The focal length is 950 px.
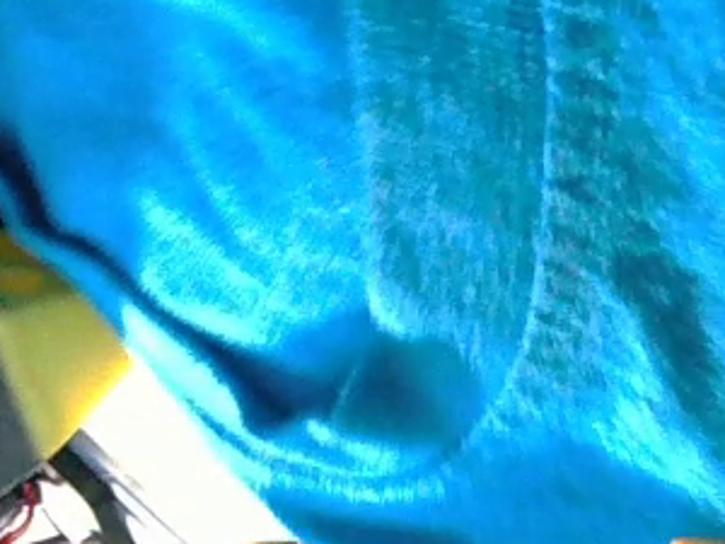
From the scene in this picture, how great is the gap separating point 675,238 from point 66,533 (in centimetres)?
43.8

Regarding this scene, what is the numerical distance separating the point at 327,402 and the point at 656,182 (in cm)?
7.4

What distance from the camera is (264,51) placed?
13.2cm

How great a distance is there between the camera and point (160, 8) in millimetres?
143

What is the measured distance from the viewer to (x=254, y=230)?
148mm

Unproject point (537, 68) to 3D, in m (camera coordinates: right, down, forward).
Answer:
(0.019, -0.022, 0.101)

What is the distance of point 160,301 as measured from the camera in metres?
0.17

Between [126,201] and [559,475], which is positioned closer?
[559,475]

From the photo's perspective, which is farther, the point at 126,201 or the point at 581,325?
the point at 126,201

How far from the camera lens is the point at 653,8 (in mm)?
87

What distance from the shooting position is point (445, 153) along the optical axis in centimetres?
11.6

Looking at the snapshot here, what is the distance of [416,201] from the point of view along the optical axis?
0.12 metres

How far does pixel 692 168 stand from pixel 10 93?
134mm

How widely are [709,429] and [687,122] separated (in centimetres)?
3.7

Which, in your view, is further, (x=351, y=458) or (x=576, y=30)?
(x=351, y=458)

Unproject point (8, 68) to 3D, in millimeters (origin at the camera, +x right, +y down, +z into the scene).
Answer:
(-64, -37, 178)

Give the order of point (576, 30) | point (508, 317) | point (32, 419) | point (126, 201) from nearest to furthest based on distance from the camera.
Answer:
point (576, 30)
point (508, 317)
point (126, 201)
point (32, 419)

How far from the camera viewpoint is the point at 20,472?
197mm

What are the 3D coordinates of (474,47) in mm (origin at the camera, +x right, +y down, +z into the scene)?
(13, -25, 106)

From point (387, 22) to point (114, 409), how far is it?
25.8 cm

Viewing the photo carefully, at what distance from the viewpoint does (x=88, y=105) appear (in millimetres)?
166

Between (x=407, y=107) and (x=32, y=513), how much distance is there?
0.41 metres

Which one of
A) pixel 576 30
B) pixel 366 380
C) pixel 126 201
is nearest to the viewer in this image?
pixel 576 30
